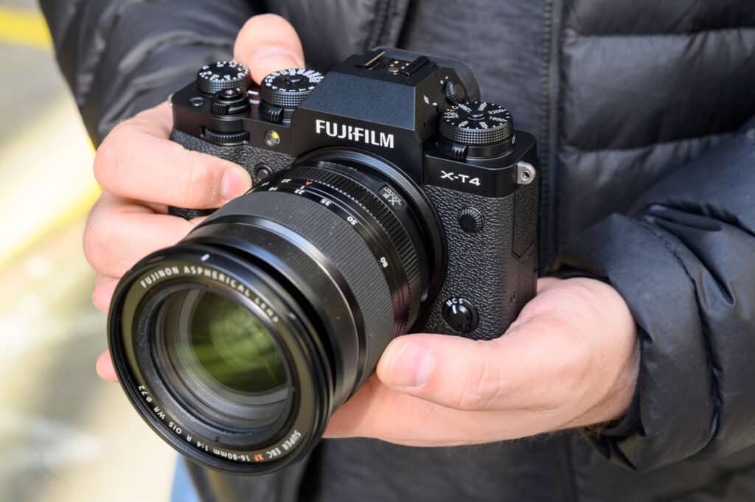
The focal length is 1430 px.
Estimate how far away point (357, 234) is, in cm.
47.3
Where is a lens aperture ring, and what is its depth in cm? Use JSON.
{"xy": [371, 226], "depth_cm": 48.2}
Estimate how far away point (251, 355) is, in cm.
46.9
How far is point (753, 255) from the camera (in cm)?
49.0
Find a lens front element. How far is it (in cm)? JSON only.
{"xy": [220, 361], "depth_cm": 48.3}
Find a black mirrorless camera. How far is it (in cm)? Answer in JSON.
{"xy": [322, 248], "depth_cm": 45.8}
